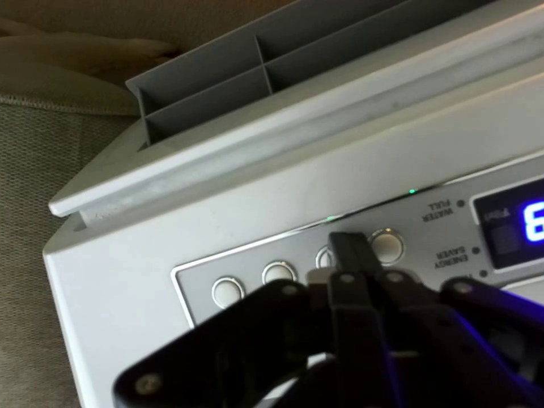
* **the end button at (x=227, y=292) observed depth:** 20 cm
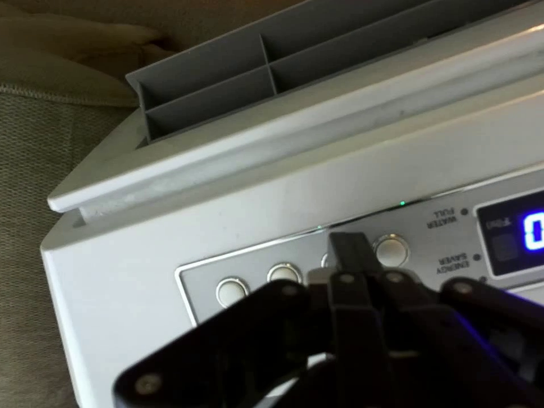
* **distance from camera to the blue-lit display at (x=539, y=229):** 17 cm
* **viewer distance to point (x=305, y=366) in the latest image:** 12 cm
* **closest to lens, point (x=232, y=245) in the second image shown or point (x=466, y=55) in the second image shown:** Point (x=466, y=55) in the second image shown
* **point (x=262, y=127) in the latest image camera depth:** 18 cm
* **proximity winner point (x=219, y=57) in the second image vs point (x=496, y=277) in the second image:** Point (x=496, y=277) in the second image
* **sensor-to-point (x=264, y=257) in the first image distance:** 19 cm
